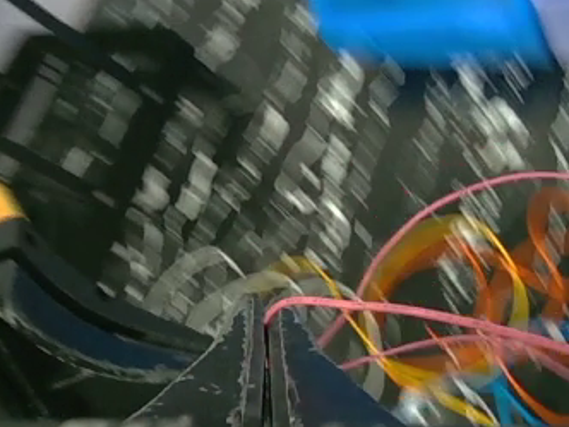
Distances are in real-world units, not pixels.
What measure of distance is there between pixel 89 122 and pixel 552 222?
0.47 metres

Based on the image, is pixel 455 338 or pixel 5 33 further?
pixel 5 33

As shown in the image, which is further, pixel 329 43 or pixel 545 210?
pixel 329 43

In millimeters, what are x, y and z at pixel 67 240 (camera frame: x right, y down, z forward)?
(-169, 21, 520)

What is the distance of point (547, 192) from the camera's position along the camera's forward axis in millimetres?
400

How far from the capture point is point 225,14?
62.8 centimetres

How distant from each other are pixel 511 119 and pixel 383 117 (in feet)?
0.30

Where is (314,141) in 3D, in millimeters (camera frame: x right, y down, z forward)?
(22, -54, 511)

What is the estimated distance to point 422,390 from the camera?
0.39 m

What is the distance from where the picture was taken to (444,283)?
41.2cm

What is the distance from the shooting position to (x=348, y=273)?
45.1cm

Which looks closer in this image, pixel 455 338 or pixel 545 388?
pixel 545 388

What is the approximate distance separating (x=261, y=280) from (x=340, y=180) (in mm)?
92

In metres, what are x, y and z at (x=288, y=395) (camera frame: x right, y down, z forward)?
(0.001, 0.024, 0.090)

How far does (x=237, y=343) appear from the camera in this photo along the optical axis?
113mm

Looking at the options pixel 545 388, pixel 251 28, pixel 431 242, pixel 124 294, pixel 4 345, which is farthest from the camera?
pixel 251 28

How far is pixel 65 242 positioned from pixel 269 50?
23.3cm

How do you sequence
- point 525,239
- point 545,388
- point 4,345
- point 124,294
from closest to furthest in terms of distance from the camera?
point 4,345, point 545,388, point 525,239, point 124,294

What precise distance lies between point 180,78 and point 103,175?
111 millimetres

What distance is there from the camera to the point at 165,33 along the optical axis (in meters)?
0.56

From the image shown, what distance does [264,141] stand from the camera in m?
0.54

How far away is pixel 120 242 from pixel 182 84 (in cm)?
14.8

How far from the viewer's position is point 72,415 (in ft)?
0.64
